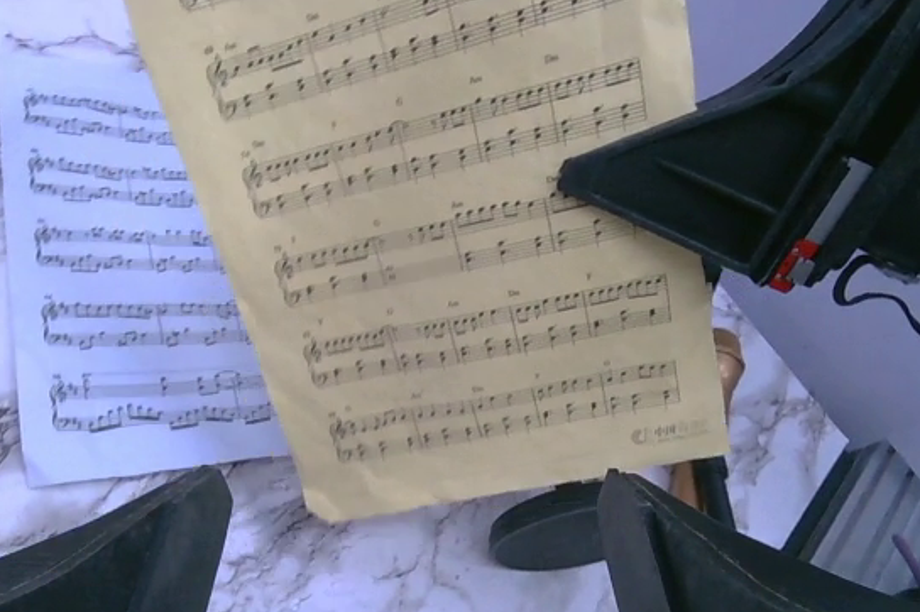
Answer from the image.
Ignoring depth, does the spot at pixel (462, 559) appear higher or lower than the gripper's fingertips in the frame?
Lower.
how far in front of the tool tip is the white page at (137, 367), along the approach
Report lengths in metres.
Approx. 0.179 m.
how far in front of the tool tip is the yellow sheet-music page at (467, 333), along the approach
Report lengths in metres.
Approx. 0.128 m.
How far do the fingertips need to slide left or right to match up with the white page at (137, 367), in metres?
0.167 m to the left.
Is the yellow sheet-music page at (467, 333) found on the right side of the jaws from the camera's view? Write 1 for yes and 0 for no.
1
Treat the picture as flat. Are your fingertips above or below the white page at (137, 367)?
Below.
